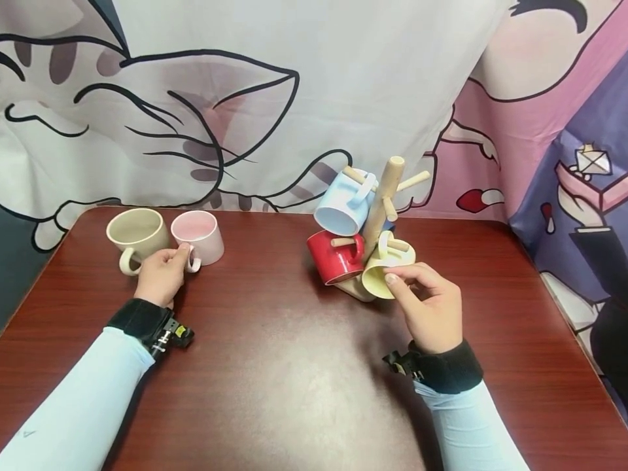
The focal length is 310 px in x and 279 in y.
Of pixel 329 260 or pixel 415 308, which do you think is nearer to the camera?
pixel 415 308

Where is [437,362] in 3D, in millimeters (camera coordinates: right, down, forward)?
(141, 160, 354)

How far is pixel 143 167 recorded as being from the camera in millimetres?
622

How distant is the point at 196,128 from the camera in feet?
1.78

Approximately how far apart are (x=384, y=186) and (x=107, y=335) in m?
0.43

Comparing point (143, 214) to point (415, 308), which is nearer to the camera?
point (415, 308)

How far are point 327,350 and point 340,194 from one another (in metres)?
0.29

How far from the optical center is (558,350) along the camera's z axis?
57.0 centimetres

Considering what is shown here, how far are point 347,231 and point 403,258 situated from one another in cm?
11.6

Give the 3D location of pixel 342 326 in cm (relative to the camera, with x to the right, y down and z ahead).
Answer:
(5.2, 18.3, 56.3)

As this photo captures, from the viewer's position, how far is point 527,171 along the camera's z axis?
576mm

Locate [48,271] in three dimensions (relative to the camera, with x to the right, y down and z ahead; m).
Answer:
(-0.498, 0.074, 0.591)

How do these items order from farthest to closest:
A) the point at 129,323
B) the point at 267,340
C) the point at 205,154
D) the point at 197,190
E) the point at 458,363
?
the point at 197,190 > the point at 205,154 > the point at 267,340 > the point at 129,323 > the point at 458,363

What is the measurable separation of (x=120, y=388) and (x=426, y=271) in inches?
16.48

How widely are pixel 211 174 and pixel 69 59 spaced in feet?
0.90

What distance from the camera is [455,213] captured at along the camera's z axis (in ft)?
2.47

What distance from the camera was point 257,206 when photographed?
72.8cm

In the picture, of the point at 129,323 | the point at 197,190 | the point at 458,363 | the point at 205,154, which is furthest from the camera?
the point at 197,190

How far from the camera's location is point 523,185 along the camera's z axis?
0.61 metres

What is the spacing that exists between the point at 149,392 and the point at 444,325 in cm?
44.0

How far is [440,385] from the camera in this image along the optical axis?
0.36 meters

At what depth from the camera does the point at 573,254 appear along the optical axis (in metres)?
0.58

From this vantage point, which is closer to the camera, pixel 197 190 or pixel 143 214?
pixel 143 214
